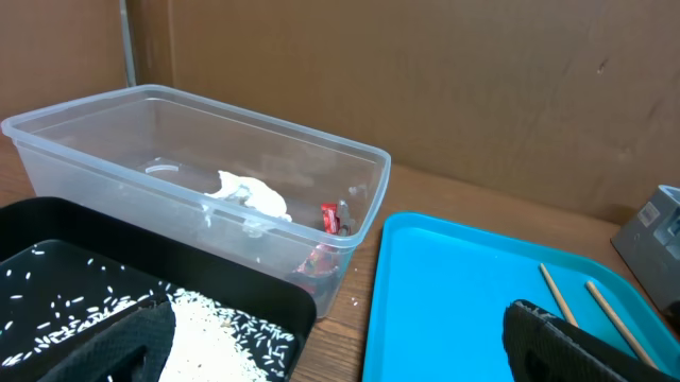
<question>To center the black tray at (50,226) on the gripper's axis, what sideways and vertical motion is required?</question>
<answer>25.8 cm to the left / 8.8 cm down</answer>
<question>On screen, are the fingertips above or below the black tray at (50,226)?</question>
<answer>below</answer>
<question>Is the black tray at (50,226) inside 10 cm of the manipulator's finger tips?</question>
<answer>nope</answer>
